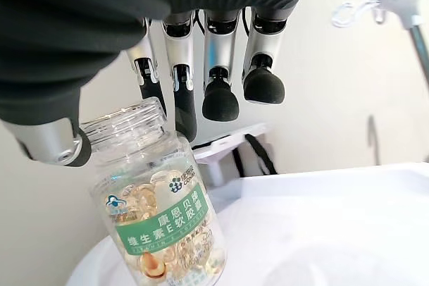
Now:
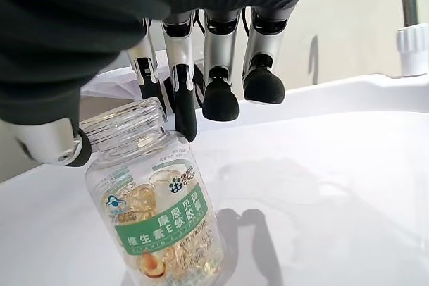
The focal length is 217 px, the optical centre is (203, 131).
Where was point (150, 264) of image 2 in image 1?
moved
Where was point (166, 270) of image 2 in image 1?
moved
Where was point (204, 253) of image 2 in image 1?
moved
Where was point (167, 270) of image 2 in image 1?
moved
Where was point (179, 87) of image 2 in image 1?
on the gripper
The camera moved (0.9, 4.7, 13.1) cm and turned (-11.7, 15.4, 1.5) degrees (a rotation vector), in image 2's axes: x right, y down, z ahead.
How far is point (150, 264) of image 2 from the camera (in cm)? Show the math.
Match in image 1: it moved, so can't triangulate
Depth by eye ≈ 8.2 cm
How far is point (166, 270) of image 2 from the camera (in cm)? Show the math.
Match in image 1: it moved, so can't triangulate
Depth by eye ≈ 8.4 cm
